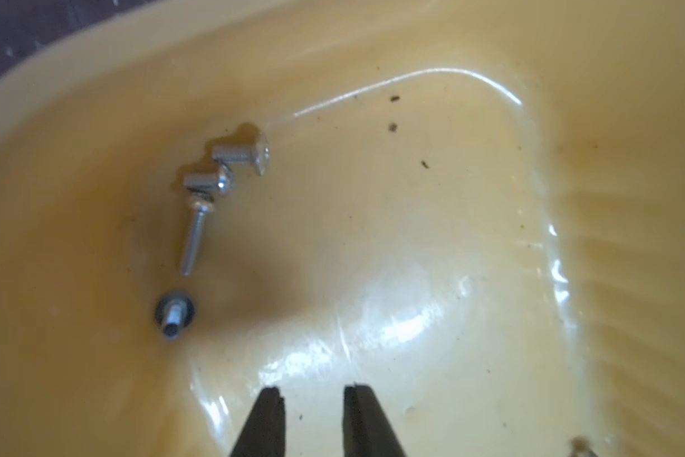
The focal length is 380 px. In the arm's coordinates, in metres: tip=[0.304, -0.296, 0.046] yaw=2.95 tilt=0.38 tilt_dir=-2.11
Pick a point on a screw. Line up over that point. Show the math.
Screw: at (201, 205)
Going straight down, the gripper lands at: (295, 343)
Gap right in the picture ~ -0.028 m
Gap up in the picture ~ 0.044 m
Picture right, in the arm's axes = (cos(yaw), sin(yaw)) = (cos(2.95), sin(2.95)) = (-0.982, 0.190)
Picture up, in the arm's axes = (-sin(yaw), cos(yaw)) = (-0.190, -0.982)
Move = gap right * picture right + gap up * picture up = -0.028 * (-0.982, 0.190) + 0.044 * (-0.190, -0.982) = (0.019, -0.049) m
Goal = tip + move = (0.304, -0.296) + (0.019, -0.049) = (0.323, -0.345) m
Distance to move = sqrt(0.019**2 + (-0.049)**2) = 0.053 m
Lined up before moving (within 0.02 m)? 0.053 >= 0.02, so no
